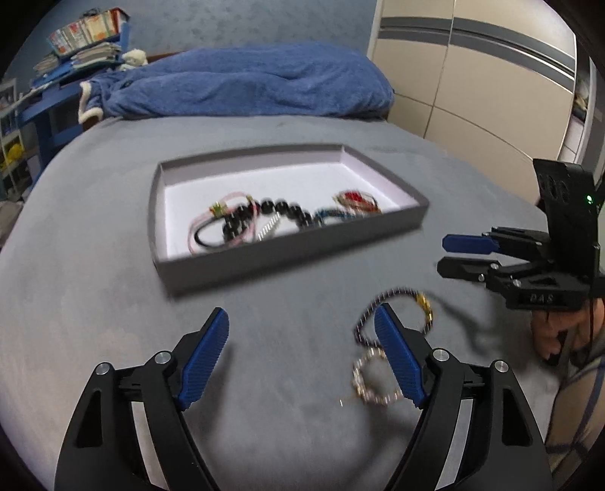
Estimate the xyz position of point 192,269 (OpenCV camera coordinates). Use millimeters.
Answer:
(-74, 13, 143)

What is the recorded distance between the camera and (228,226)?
7.82 inches

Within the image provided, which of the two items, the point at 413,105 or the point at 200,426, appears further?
the point at 413,105

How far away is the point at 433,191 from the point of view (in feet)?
1.25

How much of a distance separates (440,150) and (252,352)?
92.0 centimetres

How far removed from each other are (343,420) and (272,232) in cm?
17.0

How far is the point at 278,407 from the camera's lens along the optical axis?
0.11 metres

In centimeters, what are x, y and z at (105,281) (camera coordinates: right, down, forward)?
(-16.8, 2.7, 14.4)

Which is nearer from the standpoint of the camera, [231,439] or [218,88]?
[231,439]

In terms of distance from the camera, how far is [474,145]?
1.00 m

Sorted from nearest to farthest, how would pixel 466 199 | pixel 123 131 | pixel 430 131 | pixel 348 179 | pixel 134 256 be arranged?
1. pixel 134 256
2. pixel 348 179
3. pixel 466 199
4. pixel 123 131
5. pixel 430 131

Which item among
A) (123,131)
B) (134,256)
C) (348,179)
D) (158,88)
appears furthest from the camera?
(158,88)

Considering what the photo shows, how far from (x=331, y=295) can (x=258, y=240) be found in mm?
69

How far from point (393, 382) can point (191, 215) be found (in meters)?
0.23

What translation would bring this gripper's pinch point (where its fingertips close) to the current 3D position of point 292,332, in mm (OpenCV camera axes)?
(-7, 19, 16)

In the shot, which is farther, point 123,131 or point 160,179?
point 123,131

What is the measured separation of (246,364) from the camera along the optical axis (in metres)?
0.12

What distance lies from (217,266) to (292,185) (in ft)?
0.59

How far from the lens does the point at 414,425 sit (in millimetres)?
100

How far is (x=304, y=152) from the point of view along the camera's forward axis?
0.34 meters

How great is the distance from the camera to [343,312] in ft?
0.54

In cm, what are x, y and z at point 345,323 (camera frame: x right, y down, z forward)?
(3.0, 5.2, 15.6)

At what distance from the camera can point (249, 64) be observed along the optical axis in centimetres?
78.7

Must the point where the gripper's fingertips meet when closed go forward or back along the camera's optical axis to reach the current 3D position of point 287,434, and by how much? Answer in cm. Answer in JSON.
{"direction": "back", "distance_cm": 3.5}

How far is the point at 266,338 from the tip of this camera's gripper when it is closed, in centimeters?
3.4

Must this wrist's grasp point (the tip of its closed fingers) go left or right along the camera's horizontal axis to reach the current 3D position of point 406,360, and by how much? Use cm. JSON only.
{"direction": "right", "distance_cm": 3.9}

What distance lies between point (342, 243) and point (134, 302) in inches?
7.17
